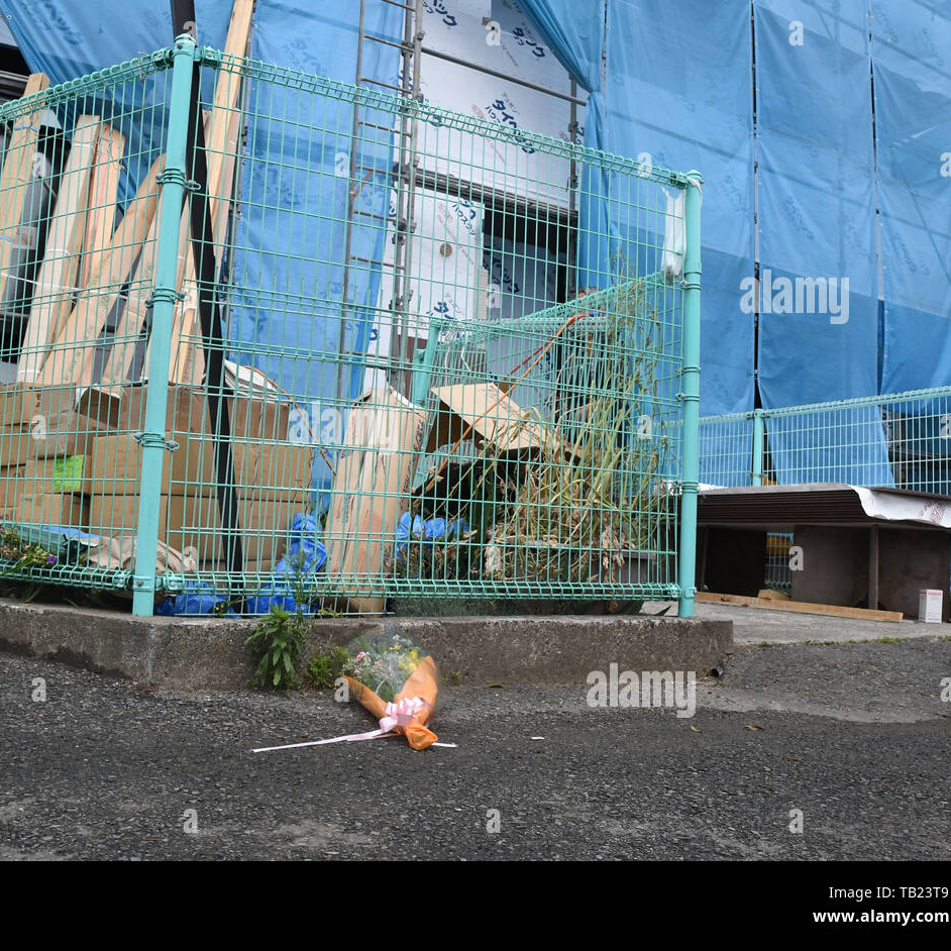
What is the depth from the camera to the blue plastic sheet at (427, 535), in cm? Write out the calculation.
Edge pixels: (395, 547), (468, 525)
Real span across the view ≈ 28.7 cm
Span in pixels = √((468 - 395)² + (547 - 525)²) = 76 px
Focal length ≈ 950 px
Depth = focal length × real span / span in pixels = 950 × 28.7 / 76 = 358.8 cm
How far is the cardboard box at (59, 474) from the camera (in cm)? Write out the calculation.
Edge pixels: (19, 474), (91, 473)
Real span across the view ≈ 25.7 cm
Span in pixels = √((91 - 19)² + (474 - 473)²) = 72 px
Depth = focal length × real span / span in pixels = 950 × 25.7 / 72 = 339.1 cm
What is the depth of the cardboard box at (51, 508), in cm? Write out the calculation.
Edge pixels: (14, 506), (89, 511)
Real span across the view ≈ 26.6 cm
Span in pixels = √((89 - 14)² + (511 - 506)²) = 75 px
Depth = focal length × real span / span in pixels = 950 × 26.6 / 75 = 336.9 cm
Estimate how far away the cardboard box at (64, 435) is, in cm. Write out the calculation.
Edge pixels: (30, 436), (99, 429)
Real span across the view ≈ 24.7 cm
Span in pixels = √((99 - 30)² + (436 - 429)²) = 69 px
Depth = focal length × real span / span in pixels = 950 × 24.7 / 69 = 340.1 cm
